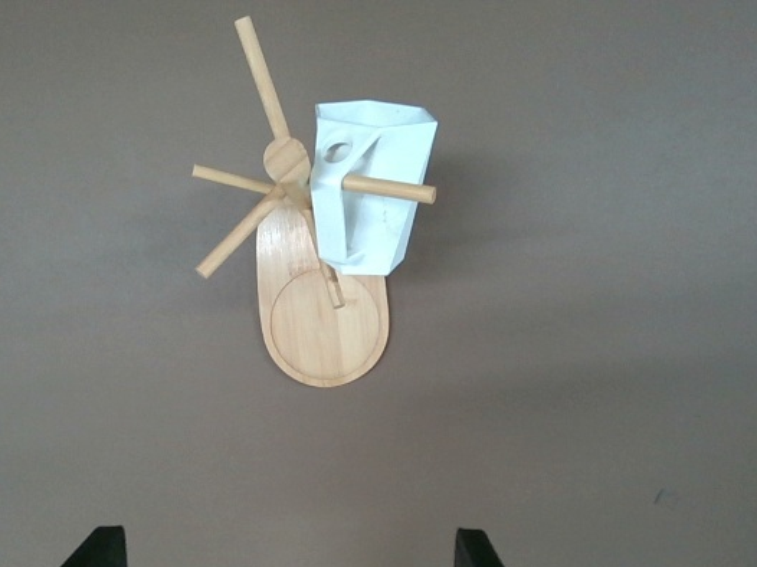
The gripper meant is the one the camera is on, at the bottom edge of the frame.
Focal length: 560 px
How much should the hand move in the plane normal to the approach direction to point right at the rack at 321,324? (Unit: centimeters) right: 0.5 cm and up: 5.3 cm
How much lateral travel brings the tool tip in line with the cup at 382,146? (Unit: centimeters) right: 4.4 cm
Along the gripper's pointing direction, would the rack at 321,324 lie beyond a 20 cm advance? yes
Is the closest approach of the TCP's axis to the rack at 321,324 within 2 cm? no
